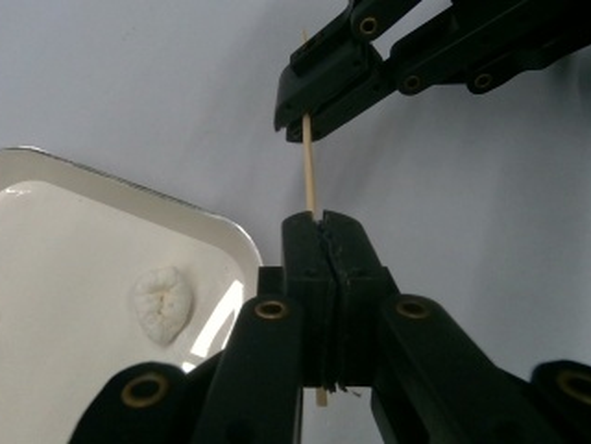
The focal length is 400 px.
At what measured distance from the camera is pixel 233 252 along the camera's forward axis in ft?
0.551

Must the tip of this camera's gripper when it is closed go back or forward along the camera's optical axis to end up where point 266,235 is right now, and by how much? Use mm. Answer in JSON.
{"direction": "forward", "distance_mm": 64}

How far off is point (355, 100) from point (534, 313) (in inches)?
4.38

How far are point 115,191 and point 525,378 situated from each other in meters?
0.182

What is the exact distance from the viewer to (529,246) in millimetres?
176

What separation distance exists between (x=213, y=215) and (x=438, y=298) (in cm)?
9.8

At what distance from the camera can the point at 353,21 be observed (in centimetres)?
12.6

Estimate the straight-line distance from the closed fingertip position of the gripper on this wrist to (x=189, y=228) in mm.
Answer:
76

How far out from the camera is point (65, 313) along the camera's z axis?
0.528 feet

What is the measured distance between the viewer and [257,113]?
0.672ft

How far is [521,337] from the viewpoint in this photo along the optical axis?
0.528 ft

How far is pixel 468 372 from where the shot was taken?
5.5 cm

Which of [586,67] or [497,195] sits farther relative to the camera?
[586,67]

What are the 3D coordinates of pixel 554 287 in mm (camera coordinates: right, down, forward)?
(106, 27, 169)

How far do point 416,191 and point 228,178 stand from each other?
0.088 m

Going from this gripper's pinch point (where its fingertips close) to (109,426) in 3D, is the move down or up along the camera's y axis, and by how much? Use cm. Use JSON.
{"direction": "down", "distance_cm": 1.8}

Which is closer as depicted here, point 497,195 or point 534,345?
point 534,345

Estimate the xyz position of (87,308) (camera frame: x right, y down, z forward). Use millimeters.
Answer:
(-87, 36, 162)

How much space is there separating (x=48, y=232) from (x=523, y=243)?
209 mm

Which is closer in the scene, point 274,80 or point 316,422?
point 316,422

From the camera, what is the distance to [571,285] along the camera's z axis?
0.555 feet

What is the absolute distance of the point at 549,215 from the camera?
7.15 inches

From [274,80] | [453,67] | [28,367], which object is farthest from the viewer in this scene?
[274,80]

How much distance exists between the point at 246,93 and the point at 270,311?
0.163m

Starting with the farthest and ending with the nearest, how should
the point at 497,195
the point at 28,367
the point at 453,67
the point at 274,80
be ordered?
the point at 274,80
the point at 497,195
the point at 28,367
the point at 453,67

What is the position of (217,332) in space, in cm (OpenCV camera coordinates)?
(-3.2, 4.4, 15.9)

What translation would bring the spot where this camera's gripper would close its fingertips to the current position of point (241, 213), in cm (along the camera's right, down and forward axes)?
(-2.9, -1.1, 6.9)
